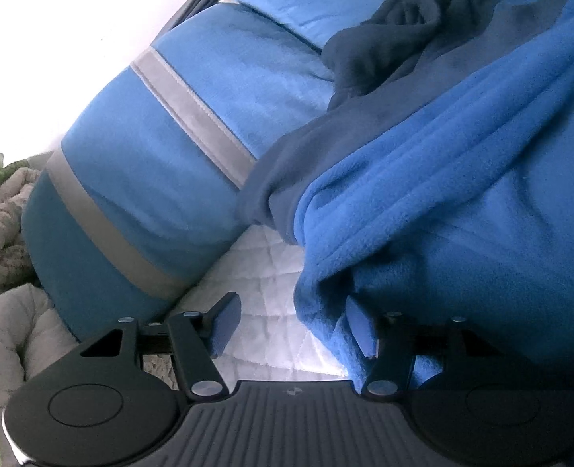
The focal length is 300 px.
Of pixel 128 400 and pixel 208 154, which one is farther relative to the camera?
pixel 208 154

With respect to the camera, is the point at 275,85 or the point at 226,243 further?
the point at 226,243

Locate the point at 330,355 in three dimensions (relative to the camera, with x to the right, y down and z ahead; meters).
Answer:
(0.024, 0.069, 0.157)

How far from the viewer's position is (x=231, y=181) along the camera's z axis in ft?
1.194

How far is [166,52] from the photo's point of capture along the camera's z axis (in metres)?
0.346

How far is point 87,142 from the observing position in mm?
349

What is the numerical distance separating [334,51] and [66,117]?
2.550ft

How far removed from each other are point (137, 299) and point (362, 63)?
41.2 cm

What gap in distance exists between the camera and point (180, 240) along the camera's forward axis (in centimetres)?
37.3

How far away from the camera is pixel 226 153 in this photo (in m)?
0.353

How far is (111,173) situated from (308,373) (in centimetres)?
35.7

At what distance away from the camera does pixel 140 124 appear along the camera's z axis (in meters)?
0.346

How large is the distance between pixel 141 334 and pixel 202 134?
0.311 metres

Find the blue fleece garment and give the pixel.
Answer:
(434, 214)

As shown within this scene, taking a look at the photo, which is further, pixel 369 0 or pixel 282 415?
pixel 369 0

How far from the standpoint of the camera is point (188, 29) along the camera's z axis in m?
0.349

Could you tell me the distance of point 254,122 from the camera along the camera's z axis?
0.347 m

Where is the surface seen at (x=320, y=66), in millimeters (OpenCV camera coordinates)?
(42, -214, 337)
